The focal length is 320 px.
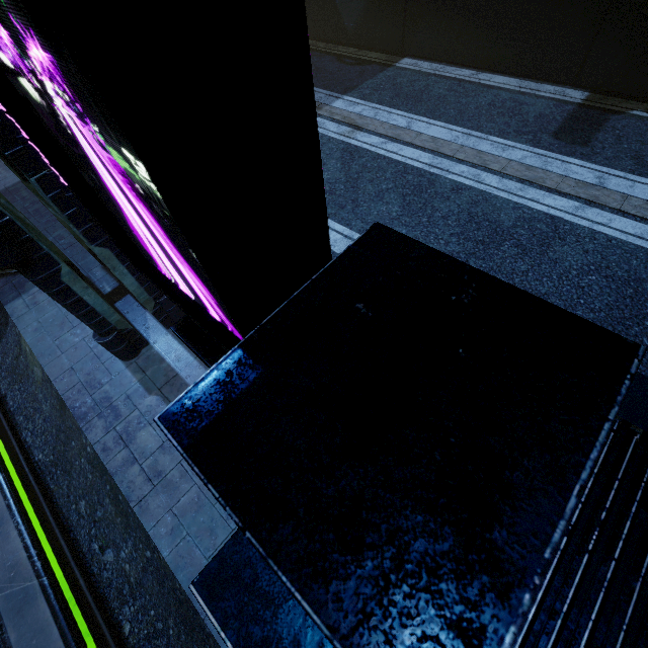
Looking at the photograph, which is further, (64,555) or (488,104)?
(488,104)

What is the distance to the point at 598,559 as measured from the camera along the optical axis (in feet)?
3.18

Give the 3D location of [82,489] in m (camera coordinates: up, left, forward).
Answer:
(-2.78, 4.05, 5.44)

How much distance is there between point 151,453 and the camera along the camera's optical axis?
480 centimetres

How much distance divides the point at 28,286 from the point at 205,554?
6931 mm

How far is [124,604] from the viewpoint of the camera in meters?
4.63

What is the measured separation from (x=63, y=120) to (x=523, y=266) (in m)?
6.74

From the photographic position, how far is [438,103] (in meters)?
9.88

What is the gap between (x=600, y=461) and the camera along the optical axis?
3.65 feet

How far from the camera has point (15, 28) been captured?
3.48 ft

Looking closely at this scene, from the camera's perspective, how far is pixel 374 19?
12.1 m

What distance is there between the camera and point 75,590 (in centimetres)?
469

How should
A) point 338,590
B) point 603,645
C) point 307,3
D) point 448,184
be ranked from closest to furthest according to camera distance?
point 338,590 < point 603,645 < point 448,184 < point 307,3

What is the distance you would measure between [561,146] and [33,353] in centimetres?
1273

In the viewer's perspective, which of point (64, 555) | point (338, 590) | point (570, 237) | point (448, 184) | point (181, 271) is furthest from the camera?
point (448, 184)

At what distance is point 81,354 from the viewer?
19.5ft

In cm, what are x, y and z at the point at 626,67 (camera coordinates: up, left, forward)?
(688, -810, 868)

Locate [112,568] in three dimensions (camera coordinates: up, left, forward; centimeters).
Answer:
(-366, 316, 485)

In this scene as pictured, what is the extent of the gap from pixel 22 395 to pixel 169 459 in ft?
14.4

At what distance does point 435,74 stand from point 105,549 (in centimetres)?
1522

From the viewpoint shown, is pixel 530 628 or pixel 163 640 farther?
pixel 163 640

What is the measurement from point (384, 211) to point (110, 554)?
7987mm

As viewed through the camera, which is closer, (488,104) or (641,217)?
(641,217)
